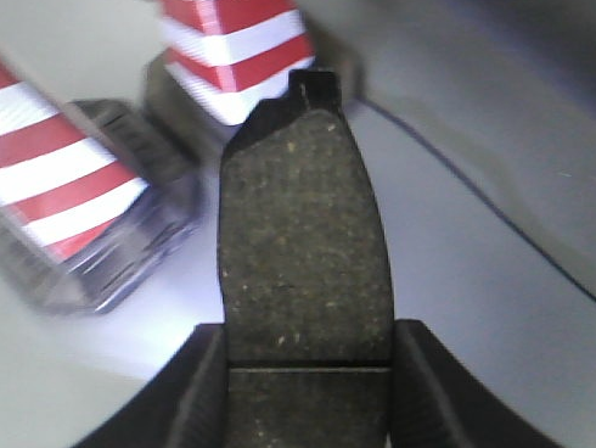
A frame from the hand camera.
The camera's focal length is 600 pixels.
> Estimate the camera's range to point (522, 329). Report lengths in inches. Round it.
I'd say 39 in.
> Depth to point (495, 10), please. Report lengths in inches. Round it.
Looks like 14 in.
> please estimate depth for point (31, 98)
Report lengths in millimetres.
Point (31, 98) sits about 746 mm away.
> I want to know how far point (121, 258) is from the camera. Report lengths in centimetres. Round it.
That's 103 cm.
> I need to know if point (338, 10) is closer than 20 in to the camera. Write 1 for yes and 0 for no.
0
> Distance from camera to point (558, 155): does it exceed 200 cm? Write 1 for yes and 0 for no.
0
